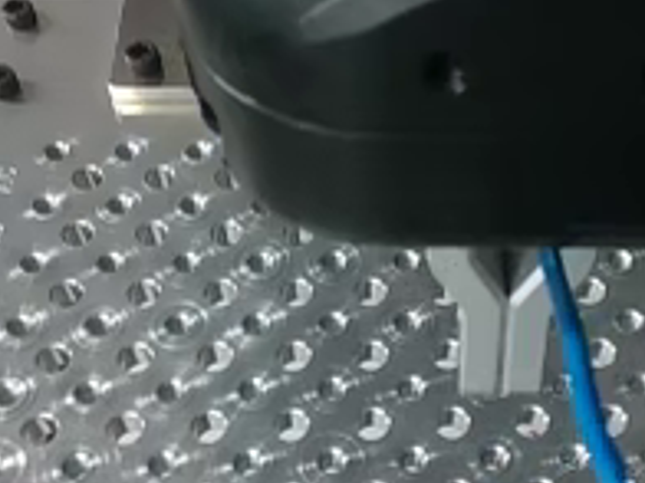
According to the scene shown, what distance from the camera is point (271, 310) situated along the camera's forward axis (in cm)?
26.7

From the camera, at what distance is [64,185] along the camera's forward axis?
29.6cm

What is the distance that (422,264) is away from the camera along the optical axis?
0.900ft

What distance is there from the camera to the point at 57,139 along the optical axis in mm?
307

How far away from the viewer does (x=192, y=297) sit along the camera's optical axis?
270 millimetres

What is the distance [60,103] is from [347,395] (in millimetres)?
133

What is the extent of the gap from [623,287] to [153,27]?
16.6cm

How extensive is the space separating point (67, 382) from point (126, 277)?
0.111 feet

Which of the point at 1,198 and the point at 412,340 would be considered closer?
the point at 412,340

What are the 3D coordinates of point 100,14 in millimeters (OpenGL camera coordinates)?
(-71, 72, -339)

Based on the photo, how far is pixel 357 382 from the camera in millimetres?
252

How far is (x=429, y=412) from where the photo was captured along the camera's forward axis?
24.7 centimetres

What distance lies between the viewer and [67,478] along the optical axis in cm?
24.1

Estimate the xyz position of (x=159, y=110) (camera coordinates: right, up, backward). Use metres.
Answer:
(-0.049, 0.039, -0.313)

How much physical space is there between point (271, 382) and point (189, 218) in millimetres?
59

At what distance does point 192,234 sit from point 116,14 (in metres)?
0.095

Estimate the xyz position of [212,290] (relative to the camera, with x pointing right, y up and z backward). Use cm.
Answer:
(-2.9, -1.3, -27.2)

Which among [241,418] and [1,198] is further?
[1,198]

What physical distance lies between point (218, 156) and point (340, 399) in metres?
0.088

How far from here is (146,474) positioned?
0.240 m
